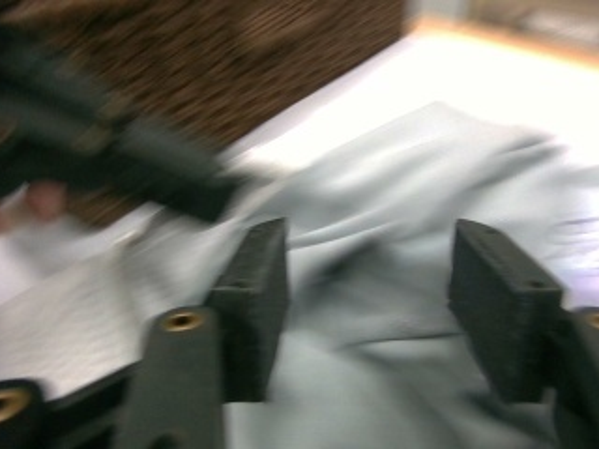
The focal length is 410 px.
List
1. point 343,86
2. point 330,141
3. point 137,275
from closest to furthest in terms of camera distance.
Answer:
1. point 137,275
2. point 330,141
3. point 343,86

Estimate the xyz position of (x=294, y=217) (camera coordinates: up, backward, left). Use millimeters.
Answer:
(3, -218, 2)

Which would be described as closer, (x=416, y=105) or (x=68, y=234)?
(x=68, y=234)

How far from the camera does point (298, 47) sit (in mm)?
298

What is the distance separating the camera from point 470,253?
8.6 centimetres

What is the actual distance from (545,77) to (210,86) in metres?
0.273

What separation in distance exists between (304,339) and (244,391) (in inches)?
4.32

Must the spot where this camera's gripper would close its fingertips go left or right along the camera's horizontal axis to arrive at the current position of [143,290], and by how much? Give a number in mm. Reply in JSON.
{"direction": "left", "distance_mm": 95}

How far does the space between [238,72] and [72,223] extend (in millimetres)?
136

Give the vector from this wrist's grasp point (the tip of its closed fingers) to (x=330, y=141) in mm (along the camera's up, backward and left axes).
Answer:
(65, -173, -3)

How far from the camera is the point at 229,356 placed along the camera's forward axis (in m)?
0.075

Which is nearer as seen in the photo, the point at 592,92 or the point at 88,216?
the point at 88,216

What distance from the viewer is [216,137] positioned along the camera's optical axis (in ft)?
0.915

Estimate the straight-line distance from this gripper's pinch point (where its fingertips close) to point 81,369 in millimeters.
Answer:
142

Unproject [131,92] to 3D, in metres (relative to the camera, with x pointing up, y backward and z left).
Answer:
(0.070, -0.224, 0.088)

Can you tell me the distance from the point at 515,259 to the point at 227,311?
0.058m

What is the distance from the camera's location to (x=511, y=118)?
0.287m

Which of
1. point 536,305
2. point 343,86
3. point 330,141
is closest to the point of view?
point 536,305

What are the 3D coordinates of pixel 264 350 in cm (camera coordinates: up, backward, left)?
(-2.4, -7.7, 0.6)

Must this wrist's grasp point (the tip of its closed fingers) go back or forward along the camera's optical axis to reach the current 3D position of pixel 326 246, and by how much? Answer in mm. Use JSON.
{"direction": "forward", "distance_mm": 94}

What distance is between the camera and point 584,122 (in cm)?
27.5

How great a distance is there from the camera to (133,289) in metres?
0.208

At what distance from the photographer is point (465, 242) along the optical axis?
9.0 centimetres

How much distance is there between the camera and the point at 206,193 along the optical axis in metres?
0.134

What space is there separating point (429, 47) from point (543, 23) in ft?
4.623

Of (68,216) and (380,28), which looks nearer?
(68,216)

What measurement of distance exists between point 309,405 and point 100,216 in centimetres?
15.9
